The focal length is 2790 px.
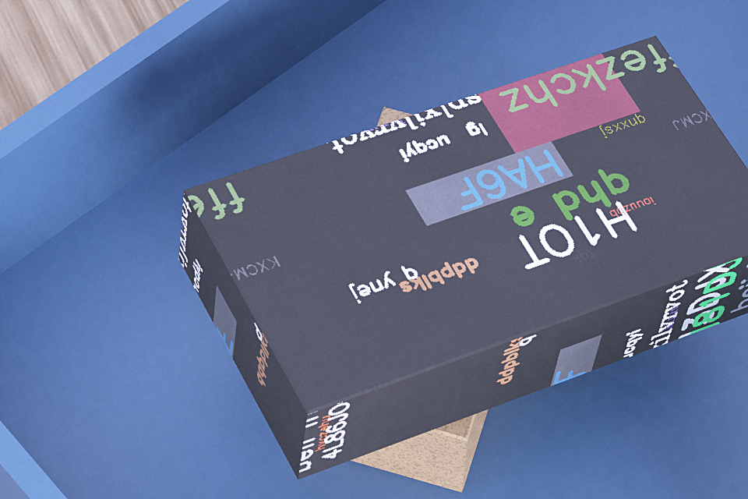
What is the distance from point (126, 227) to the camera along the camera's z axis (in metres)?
1.00

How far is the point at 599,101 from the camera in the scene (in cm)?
93.4

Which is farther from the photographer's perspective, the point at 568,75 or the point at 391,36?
the point at 391,36

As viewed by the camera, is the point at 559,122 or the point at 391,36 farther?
the point at 391,36

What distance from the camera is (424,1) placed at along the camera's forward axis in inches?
41.41

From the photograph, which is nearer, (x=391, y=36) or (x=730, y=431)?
(x=730, y=431)

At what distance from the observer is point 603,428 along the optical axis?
97.1 cm

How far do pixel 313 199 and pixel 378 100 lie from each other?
0.14 metres

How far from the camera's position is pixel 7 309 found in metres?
0.99

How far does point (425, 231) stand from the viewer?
0.90 m

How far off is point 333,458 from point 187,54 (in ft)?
0.56

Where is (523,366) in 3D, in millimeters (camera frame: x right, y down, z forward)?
(48, 38, 892)

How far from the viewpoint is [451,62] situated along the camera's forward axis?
1039 mm

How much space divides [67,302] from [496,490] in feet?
0.55

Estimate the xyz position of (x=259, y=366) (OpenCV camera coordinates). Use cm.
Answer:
(-3.6, 3.7, 88.1)

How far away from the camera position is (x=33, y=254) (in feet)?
3.28

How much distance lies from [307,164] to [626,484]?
16.3 centimetres

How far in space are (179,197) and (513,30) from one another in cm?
14.3

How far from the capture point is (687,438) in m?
0.97

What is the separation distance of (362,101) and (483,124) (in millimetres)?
116

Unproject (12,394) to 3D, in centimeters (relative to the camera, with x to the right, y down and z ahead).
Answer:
(-12.6, 5.1, 97.4)
